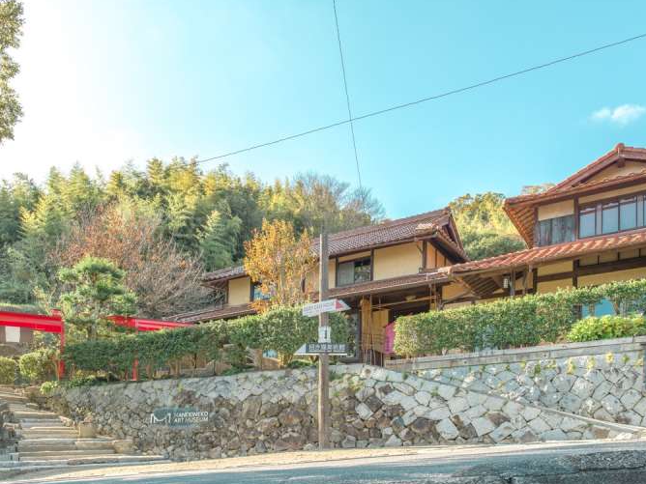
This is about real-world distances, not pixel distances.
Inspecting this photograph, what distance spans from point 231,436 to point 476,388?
19.7ft

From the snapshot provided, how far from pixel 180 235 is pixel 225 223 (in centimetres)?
280

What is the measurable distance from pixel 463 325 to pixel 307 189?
119ft

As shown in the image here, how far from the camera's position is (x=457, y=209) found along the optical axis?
2103 inches

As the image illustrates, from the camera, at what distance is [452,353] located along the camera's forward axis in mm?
15706

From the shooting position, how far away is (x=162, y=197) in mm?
40779

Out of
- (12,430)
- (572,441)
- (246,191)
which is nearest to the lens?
(572,441)

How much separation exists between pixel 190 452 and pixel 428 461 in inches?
423

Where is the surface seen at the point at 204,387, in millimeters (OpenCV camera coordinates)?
(-3040, 3743, 17281)

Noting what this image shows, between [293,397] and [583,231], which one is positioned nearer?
[293,397]

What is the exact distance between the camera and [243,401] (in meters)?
16.4

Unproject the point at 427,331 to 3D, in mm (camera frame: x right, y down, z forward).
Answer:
(2451, 2103, 15871)

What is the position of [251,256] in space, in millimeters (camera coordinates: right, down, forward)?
(-2413, 491, 22848)

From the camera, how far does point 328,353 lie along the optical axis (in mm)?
13117

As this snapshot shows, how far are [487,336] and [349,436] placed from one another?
3.76 meters

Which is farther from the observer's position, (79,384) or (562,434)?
(79,384)

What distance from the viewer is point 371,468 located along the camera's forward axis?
19.2 ft

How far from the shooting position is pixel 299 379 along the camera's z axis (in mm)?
15627

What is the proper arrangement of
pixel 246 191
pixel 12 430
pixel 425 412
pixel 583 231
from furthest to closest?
pixel 246 191
pixel 583 231
pixel 12 430
pixel 425 412

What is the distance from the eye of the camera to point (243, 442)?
16001 mm

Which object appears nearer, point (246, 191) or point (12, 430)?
point (12, 430)

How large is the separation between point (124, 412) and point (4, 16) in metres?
10.6

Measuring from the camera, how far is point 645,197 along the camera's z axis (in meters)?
18.5
